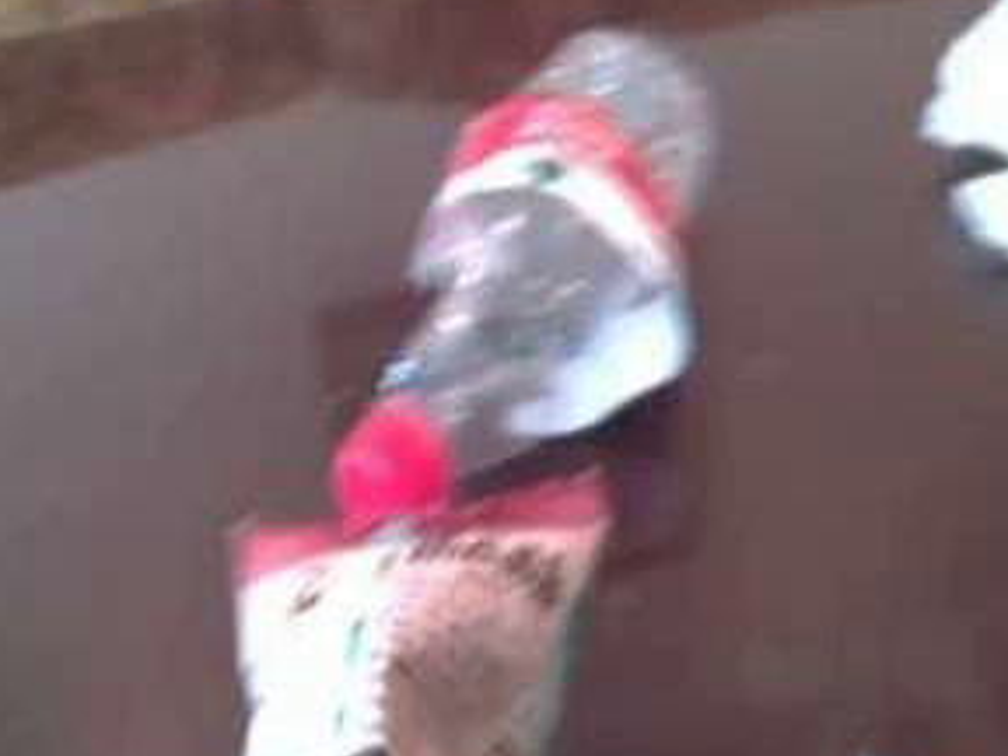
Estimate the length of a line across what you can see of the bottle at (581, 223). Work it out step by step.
Physical size ~ 16.6 cm
Endpoints: (492, 465), (650, 39)
Size in the image = sqrt((650 - 492)**2 + (465 - 39)**2) = 454 px
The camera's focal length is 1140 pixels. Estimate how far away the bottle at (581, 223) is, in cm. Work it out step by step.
Distance = focal length * physical size / size in the image = 1140 * 16.6 / 454 = 41.7 cm
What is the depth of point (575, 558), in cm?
27.0
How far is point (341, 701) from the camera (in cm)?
23.5
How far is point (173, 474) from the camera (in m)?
0.401
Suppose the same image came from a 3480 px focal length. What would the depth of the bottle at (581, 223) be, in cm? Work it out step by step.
Distance = focal length * physical size / size in the image = 3480 * 16.6 / 454 = 127.2 cm
